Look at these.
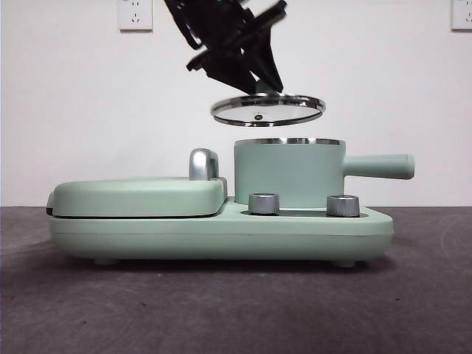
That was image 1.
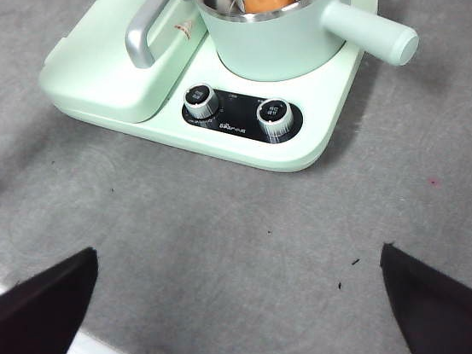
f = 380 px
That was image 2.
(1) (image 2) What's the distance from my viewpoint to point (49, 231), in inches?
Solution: 18.1 inches
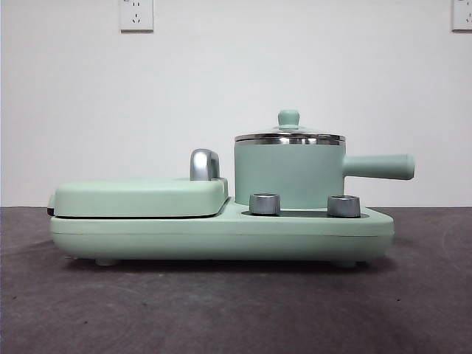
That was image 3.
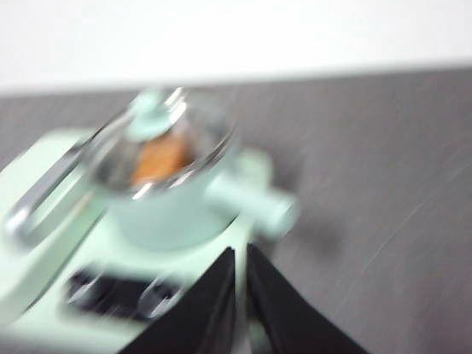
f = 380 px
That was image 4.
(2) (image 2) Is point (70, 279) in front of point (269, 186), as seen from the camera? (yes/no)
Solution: yes
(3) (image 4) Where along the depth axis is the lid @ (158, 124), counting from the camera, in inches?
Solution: 14.8 inches
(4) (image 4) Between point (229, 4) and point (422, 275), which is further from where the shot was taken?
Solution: point (229, 4)
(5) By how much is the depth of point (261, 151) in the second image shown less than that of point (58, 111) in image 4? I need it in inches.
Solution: 18.7 inches
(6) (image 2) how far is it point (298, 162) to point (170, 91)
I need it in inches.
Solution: 6.9 inches
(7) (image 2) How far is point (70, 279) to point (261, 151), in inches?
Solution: 11.0 inches
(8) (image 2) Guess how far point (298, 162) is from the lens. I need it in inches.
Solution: 14.2 inches
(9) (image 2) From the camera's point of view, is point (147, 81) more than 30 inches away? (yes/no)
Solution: no
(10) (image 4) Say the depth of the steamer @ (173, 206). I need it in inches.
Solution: 14.0 inches
